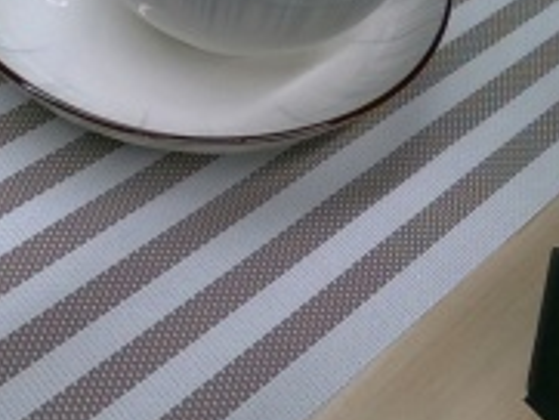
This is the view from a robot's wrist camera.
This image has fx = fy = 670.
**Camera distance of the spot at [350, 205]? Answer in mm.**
232

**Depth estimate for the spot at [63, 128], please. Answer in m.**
0.223

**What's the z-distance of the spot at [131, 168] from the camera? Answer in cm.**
22.0

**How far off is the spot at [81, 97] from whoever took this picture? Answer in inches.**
8.5

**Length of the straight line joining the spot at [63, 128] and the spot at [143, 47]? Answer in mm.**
42

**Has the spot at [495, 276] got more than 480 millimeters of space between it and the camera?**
no

